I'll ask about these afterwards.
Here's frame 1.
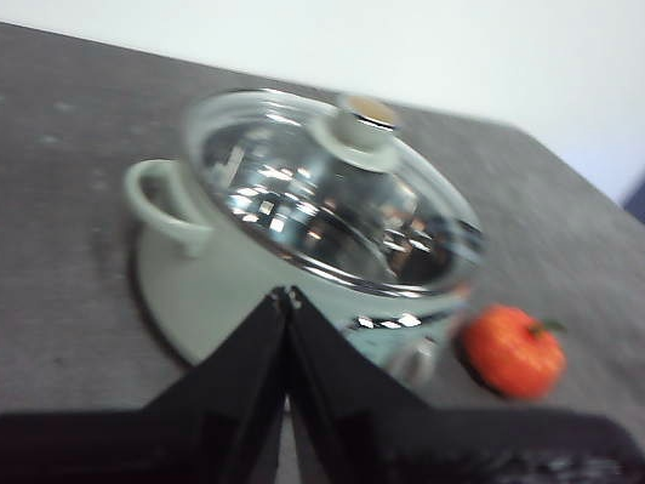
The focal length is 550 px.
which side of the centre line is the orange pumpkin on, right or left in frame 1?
right
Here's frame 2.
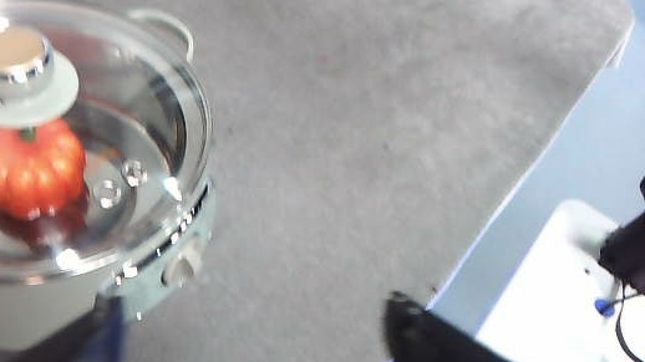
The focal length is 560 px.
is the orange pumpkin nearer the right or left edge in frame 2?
left
